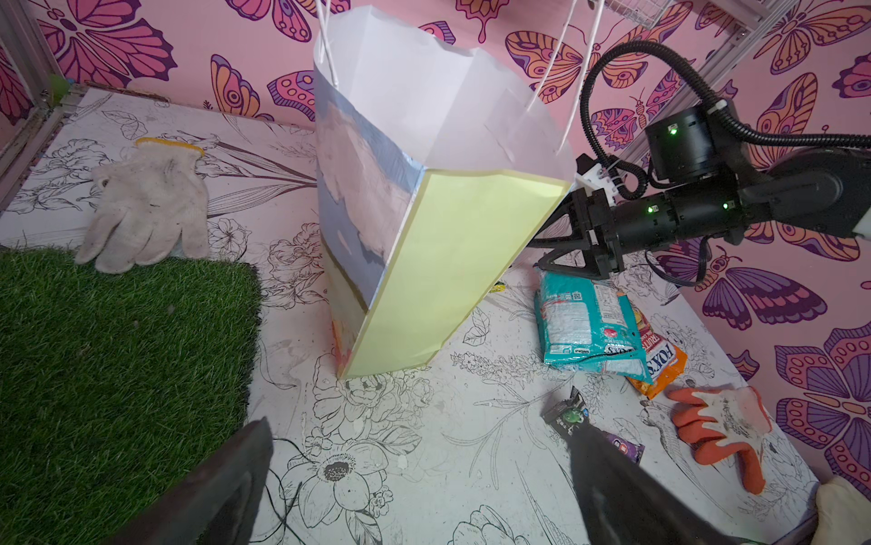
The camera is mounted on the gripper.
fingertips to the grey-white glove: 44.6 cm
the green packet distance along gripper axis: 29.0 cm
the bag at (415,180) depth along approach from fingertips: 10.9 cm
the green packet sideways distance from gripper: 25.0 cm to the right
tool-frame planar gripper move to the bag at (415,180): 0.1 cm to the right and 5.2 cm up
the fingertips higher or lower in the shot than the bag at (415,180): lower
